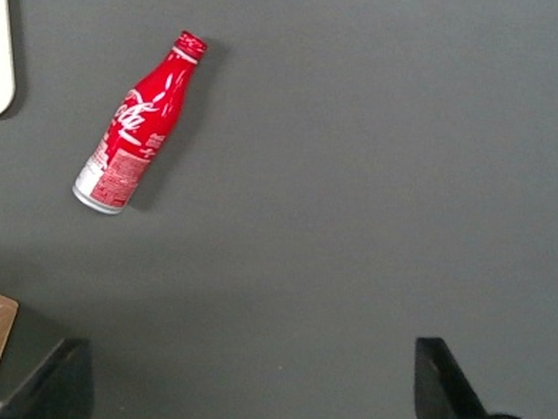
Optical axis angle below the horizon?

roughly 77 deg

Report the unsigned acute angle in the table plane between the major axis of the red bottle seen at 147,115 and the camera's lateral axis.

roughly 56 deg

